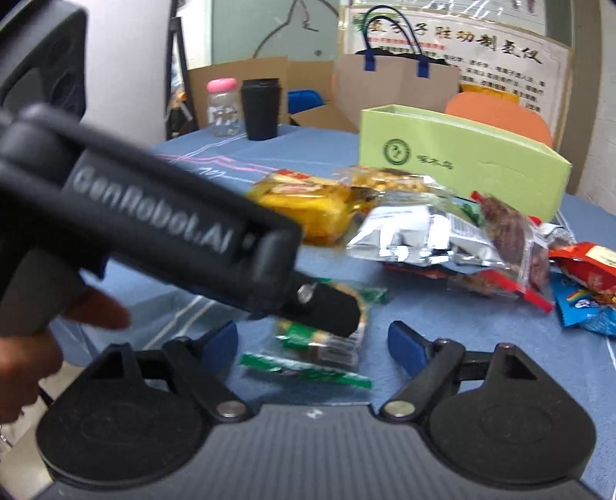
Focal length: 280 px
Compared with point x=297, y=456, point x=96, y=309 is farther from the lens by 1.8 inches.
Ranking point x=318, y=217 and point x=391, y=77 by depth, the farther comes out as point x=391, y=77.
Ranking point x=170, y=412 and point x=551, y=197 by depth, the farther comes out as point x=551, y=197.
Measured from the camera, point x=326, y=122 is 30.9 inches away.
